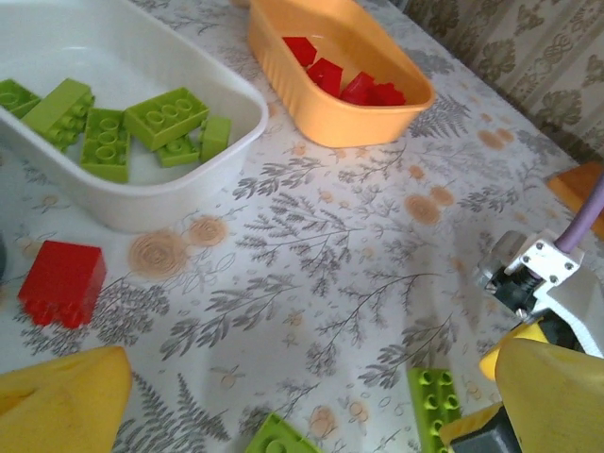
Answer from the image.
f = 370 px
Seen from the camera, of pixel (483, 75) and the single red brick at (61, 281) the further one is pixel (483, 75).
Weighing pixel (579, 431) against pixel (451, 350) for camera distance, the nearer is pixel (579, 431).
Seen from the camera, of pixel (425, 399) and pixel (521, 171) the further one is pixel (521, 171).
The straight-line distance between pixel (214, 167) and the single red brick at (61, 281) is 11 centimeters.
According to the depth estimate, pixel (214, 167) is 25 centimeters from the camera.
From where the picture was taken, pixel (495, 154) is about 50 centimeters away.
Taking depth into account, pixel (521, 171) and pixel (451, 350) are 32 centimeters apart.
